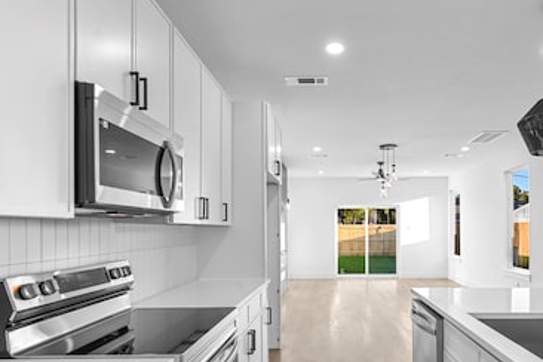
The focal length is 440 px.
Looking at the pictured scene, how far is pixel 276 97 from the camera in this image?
175 inches

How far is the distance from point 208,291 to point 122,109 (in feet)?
5.30

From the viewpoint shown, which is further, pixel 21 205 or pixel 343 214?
pixel 343 214

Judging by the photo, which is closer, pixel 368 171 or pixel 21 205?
pixel 21 205

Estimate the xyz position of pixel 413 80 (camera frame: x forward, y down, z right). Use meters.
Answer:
(3.85, -0.87, 1.26)

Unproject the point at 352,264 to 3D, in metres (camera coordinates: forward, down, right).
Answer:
(10.66, 2.11, 2.05)

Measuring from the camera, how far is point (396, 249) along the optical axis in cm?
1054

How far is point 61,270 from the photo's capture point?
188 cm

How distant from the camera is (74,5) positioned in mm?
1582

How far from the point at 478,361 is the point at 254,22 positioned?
2342 millimetres

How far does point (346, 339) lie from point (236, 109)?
2.89m

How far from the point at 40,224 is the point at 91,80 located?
643 millimetres

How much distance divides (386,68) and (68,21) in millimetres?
2600

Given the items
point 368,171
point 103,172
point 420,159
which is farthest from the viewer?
point 368,171

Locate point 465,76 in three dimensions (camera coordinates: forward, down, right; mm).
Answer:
(3706, -891, 1674)

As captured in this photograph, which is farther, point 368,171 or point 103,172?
point 368,171

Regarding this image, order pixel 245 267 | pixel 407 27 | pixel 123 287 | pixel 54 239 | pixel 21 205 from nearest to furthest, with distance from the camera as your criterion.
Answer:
pixel 21 205
pixel 54 239
pixel 123 287
pixel 407 27
pixel 245 267

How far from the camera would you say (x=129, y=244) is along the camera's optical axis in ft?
8.77

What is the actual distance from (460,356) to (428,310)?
23.5 inches

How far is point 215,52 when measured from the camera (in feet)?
11.3

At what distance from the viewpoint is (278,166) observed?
504 cm

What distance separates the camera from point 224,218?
3.55m

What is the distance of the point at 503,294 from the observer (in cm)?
252
